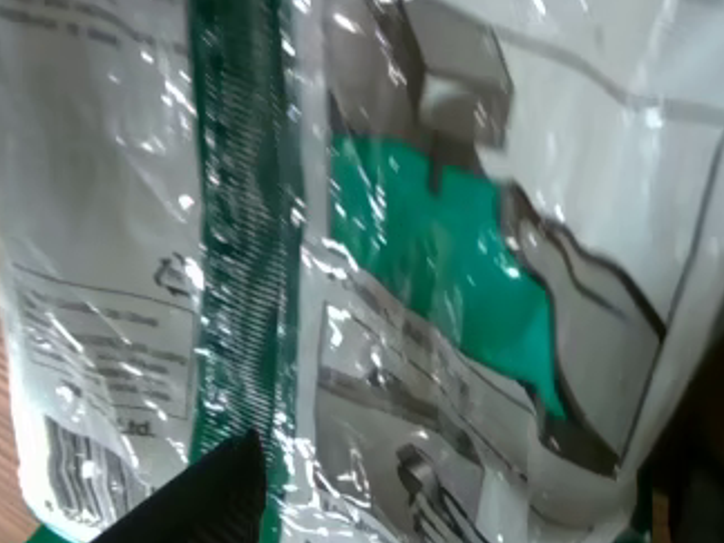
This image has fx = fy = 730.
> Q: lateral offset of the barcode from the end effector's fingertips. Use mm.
74 left
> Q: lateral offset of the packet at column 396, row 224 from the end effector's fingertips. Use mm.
8 left
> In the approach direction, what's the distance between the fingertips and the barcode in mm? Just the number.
36
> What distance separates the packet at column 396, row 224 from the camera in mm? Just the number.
90
